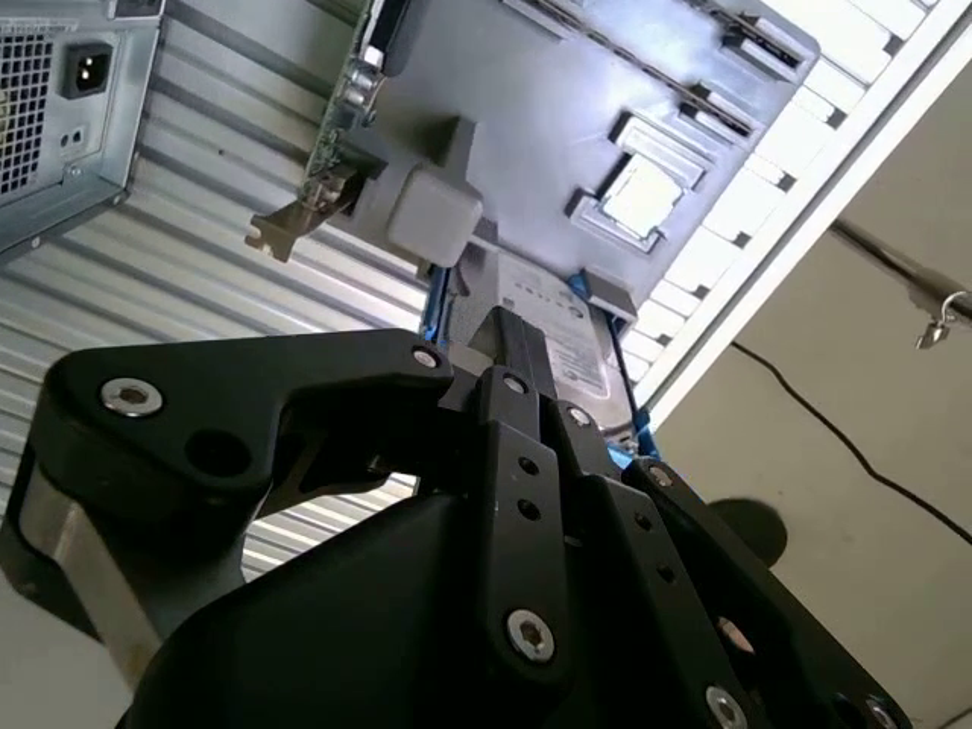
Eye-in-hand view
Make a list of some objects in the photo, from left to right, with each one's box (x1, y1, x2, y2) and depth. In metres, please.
gray plastic panel: [0, 0, 425, 577], 0.326 m
gray plastic panel: [346, 0, 819, 302], 0.313 m

